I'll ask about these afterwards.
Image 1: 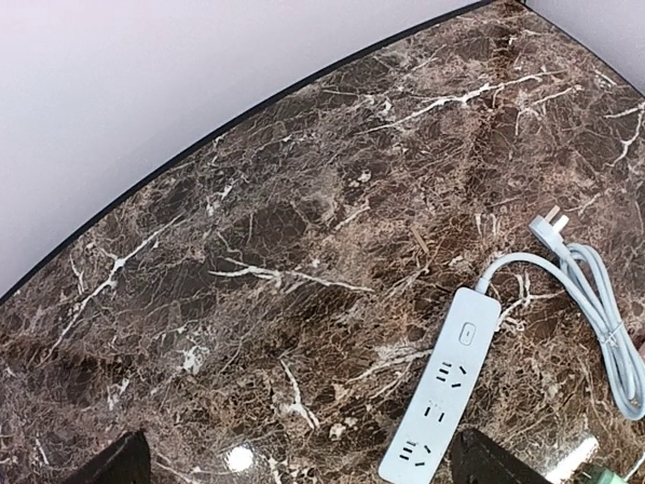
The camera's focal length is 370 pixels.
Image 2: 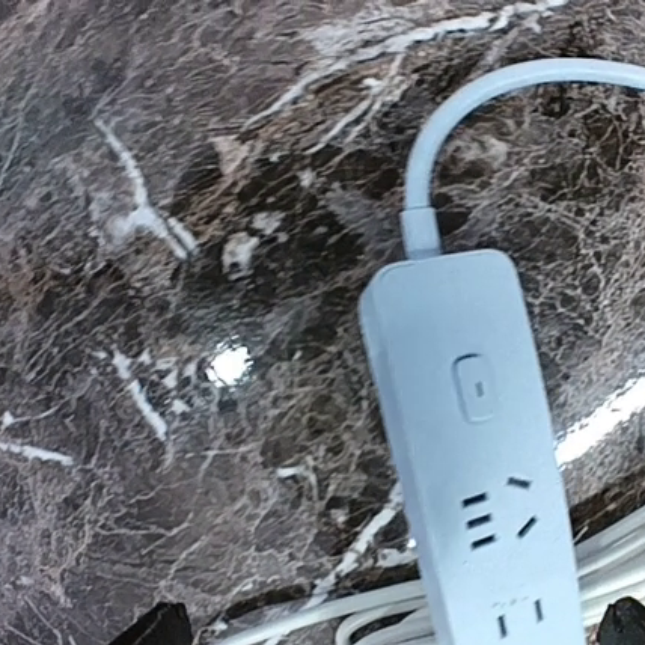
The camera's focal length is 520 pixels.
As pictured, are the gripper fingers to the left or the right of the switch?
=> left
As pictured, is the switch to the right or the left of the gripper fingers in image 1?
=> right
